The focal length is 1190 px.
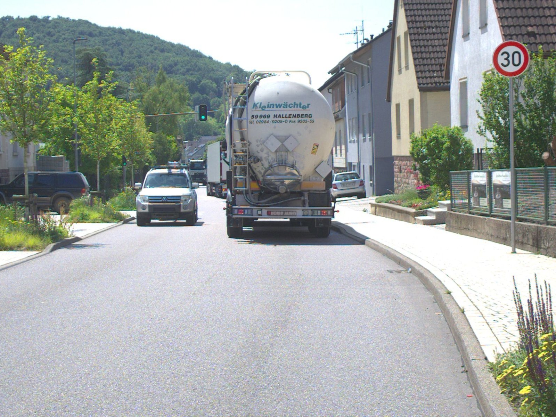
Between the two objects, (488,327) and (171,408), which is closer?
(171,408)

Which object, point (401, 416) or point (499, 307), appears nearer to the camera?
point (401, 416)

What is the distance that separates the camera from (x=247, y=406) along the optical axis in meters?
7.91

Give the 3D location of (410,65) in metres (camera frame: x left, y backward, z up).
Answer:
(-5.62, -50.40, 6.01)

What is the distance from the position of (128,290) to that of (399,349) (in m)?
5.89

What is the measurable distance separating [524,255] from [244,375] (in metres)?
10.7

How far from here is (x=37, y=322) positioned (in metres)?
12.2

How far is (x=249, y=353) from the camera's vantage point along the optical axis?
10.2 m

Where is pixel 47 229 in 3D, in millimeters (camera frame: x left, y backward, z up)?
(5031, -25882, -465)

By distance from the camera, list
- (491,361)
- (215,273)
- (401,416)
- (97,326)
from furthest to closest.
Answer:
(215,273), (97,326), (491,361), (401,416)

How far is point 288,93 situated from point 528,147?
542cm

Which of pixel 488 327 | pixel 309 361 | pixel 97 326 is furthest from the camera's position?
pixel 97 326

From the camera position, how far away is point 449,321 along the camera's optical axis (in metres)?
12.4

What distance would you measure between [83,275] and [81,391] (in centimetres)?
968

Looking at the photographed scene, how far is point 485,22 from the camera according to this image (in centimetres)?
3492

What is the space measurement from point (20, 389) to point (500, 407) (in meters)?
3.37

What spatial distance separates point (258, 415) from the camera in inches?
300

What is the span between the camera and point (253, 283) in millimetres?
16411

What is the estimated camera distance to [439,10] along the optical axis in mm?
46990

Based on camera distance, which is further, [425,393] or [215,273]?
[215,273]

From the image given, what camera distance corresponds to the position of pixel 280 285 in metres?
16.2

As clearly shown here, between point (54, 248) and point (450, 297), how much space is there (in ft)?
38.3

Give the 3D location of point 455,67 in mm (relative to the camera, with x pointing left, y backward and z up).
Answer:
(-6680, -44992, 5295)
